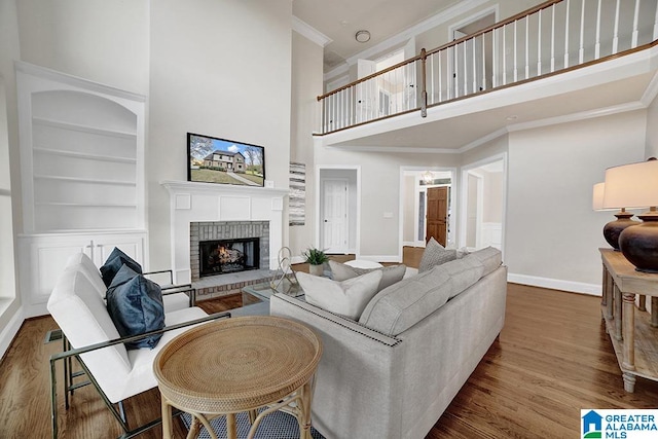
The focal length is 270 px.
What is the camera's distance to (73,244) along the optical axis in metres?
3.04

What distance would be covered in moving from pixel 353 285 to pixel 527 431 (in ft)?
4.04

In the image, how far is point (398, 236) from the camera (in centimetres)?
617

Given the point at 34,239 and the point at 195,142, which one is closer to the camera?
the point at 34,239

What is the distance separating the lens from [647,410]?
1527 millimetres

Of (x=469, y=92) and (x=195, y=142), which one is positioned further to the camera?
(x=469, y=92)

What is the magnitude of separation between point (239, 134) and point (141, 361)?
371cm

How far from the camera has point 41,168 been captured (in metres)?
3.16

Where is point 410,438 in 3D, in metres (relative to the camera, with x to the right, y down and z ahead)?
(0.35, 0.94, 1.15)

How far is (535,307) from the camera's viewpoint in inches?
128

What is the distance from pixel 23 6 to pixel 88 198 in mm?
2103

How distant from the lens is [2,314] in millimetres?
2264

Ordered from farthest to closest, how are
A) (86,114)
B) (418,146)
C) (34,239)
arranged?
(418,146) > (86,114) > (34,239)

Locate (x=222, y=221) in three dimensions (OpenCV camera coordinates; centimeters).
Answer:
(-165, 3, 416)

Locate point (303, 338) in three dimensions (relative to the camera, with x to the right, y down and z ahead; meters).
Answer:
(-0.11, 0.52, 1.17)

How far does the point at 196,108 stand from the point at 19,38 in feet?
5.76

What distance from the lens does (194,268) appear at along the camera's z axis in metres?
3.93

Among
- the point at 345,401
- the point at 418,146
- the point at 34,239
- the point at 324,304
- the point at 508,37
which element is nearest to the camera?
the point at 345,401

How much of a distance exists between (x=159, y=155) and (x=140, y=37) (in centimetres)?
159

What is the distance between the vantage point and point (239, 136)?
14.3ft

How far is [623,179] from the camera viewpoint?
5.83 feet

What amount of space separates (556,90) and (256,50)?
4.33m
